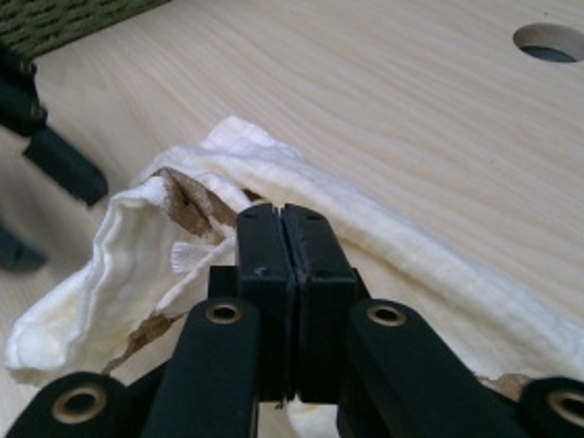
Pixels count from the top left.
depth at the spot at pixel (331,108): 0.29 meters
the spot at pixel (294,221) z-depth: 0.10 meters
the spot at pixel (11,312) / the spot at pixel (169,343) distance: 0.08 meters
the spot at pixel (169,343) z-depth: 0.19 meters
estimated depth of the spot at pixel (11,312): 0.20 meters
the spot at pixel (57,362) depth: 0.14 meters
